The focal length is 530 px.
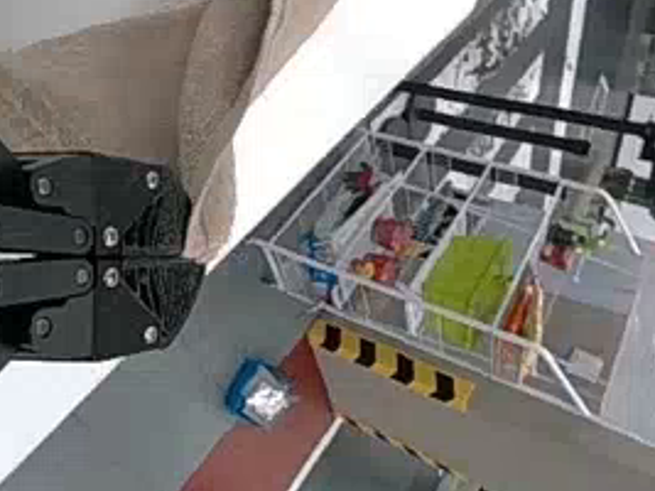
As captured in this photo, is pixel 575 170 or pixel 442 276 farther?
pixel 575 170

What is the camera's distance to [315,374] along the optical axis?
270.7 cm

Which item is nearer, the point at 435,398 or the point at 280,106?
the point at 280,106

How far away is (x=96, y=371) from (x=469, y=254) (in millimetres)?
1380

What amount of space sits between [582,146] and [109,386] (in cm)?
214.5

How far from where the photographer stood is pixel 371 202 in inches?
89.40

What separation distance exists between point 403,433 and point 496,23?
8.512 feet

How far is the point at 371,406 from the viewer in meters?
2.654

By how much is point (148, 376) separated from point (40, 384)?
1.330m

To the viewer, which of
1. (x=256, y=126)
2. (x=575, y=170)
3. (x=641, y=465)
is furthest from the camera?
(x=575, y=170)

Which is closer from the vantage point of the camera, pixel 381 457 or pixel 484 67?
pixel 484 67

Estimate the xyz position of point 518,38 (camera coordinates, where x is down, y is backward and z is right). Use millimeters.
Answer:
(-1515, -3772, 1400)

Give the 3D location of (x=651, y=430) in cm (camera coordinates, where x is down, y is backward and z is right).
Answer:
(54.1, -144.6, 94.3)

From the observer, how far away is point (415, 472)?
498.4 centimetres

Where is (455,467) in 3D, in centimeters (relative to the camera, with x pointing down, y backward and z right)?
(111.9, -260.6, 64.4)

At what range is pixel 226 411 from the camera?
2153 mm

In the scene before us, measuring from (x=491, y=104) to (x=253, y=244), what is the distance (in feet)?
3.801

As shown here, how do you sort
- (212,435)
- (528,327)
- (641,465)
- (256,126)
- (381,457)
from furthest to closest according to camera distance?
(381,457), (212,435), (641,465), (528,327), (256,126)

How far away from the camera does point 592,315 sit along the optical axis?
223.2 cm

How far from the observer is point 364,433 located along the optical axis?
353.5 cm

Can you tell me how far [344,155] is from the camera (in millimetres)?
2256

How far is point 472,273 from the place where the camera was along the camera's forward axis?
164.9cm

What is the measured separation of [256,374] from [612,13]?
22.181 ft
